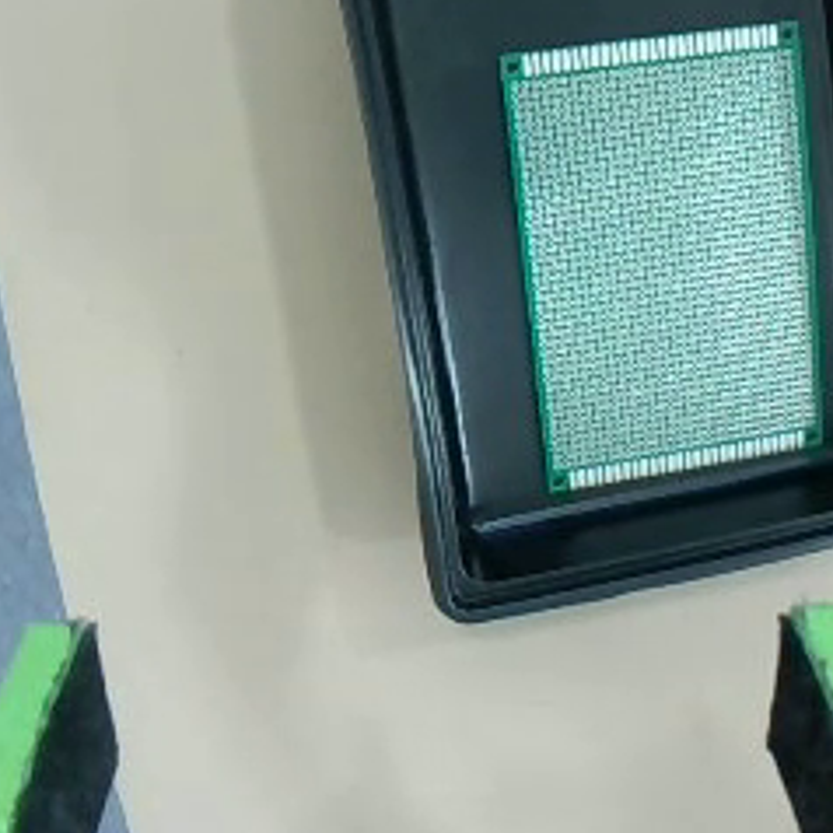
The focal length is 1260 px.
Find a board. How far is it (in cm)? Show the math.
Location: (663, 264)
Edges: (648, 39), (697, 467)
Apparent size = sqrt((697 - 648)^2 + (467 - 39)^2) = 431 px
Real size: about 11.7 cm
Depth = focal length * real size / apparent size = 1260 * 11.7 / 431 = 34.2 cm
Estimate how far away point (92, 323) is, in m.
0.319
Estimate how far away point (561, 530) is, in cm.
33.4
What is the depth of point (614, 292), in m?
0.327
